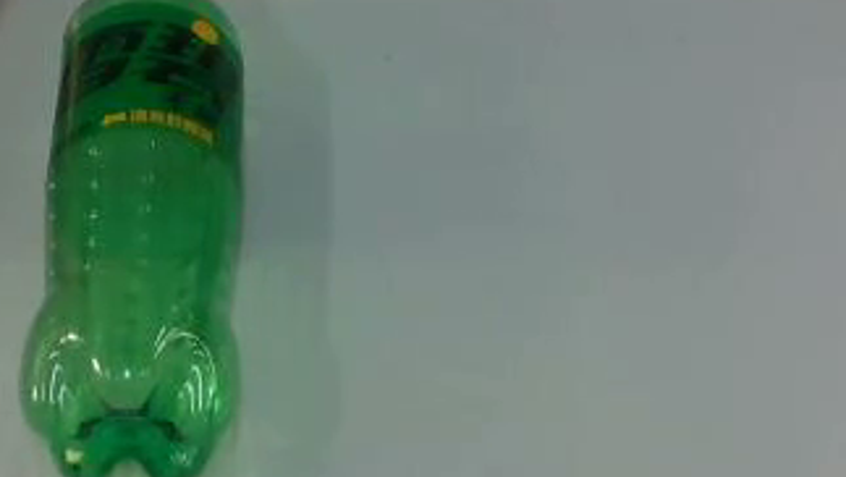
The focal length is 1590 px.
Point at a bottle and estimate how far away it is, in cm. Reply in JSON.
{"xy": [129, 362], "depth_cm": 44.1}
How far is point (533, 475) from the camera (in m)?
0.467
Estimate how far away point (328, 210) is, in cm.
54.0
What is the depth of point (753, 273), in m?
0.514
